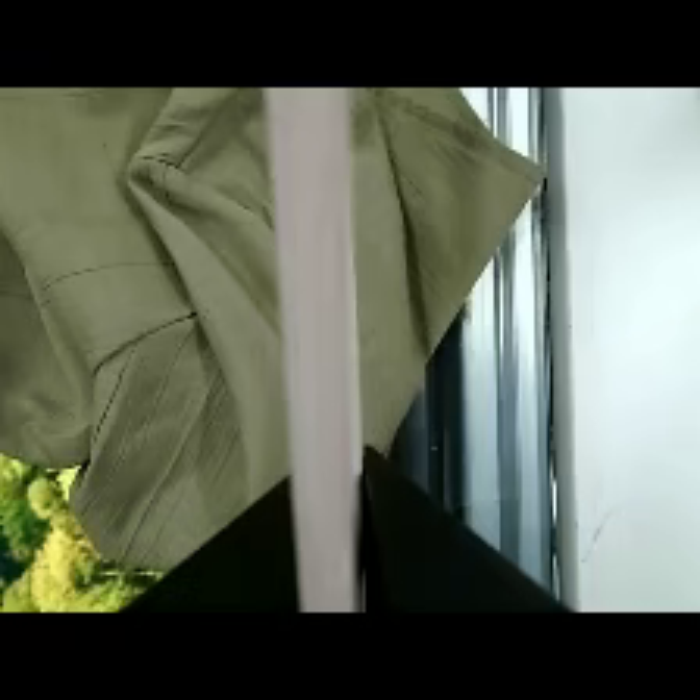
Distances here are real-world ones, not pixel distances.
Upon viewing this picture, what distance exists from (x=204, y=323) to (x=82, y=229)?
50mm

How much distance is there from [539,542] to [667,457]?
62 millimetres

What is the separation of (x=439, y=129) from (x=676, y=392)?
140mm

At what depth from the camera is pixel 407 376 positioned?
0.848 feet

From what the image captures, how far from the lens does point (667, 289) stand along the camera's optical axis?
30.0 centimetres

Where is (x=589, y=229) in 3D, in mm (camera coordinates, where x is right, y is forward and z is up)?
(104, 297, 53)

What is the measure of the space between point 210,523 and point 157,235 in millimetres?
98

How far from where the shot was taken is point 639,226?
30.0cm

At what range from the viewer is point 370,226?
0.893 feet

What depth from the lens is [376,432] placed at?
251 millimetres

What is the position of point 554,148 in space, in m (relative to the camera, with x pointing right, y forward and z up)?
(0.090, 0.296, 0.085)

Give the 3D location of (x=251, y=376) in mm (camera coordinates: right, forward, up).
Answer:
(-23, 229, -4)

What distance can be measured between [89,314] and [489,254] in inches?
5.79

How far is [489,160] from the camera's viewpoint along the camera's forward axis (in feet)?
0.938

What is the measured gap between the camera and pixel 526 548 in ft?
0.956

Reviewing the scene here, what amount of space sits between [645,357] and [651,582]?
0.292 feet

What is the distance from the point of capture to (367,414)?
0.248 meters

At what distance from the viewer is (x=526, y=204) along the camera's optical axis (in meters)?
0.294
